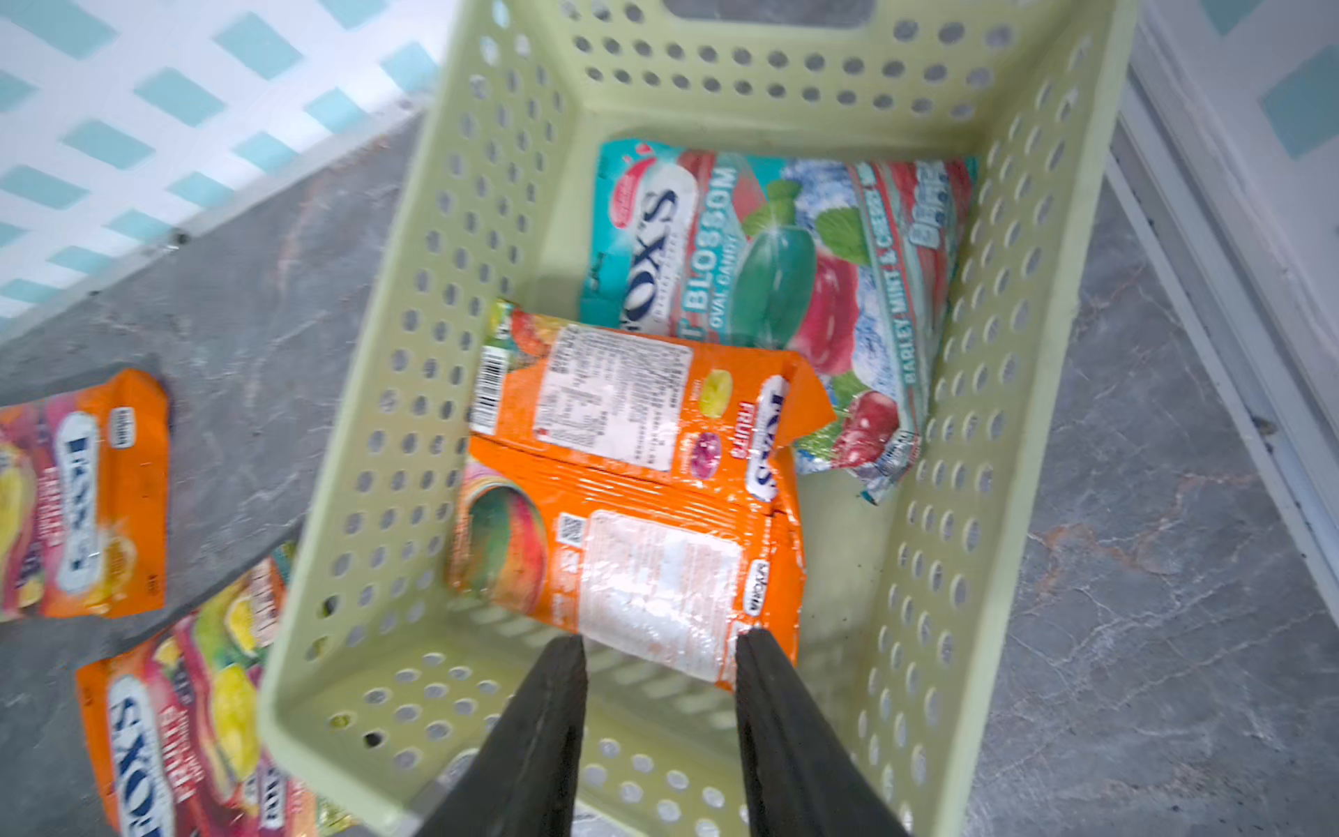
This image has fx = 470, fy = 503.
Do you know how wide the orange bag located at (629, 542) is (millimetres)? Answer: About 147mm, judging by the image.
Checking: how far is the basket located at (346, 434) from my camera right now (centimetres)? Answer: 16.9cm.
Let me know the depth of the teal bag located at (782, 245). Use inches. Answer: The depth is 7.6in.
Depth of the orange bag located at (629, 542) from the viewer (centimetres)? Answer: I'd estimate 19.2cm.
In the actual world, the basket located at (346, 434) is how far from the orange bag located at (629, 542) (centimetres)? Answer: About 11.1cm apart.
